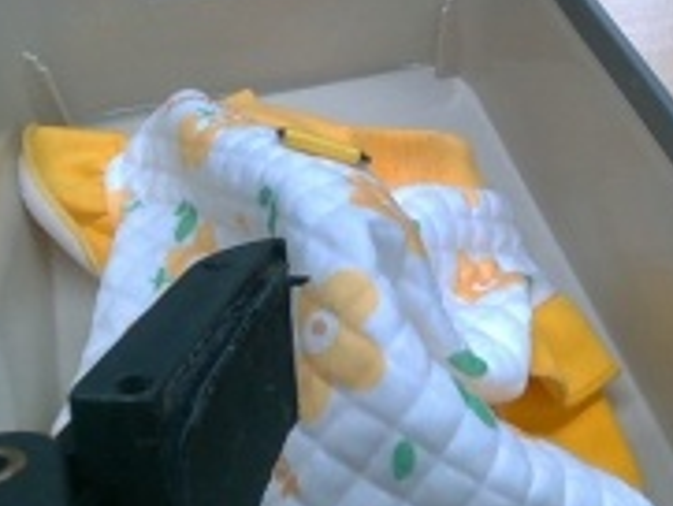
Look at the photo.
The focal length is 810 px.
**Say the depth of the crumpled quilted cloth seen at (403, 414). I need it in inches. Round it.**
About 6 in.

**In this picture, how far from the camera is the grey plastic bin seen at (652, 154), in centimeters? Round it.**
About 22 cm.

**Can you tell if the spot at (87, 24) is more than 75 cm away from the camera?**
No.

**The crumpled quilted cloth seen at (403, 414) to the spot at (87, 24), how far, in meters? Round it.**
About 0.21 m.

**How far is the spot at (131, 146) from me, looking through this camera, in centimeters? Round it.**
About 30 cm.

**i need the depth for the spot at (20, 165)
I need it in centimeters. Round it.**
About 29 cm.

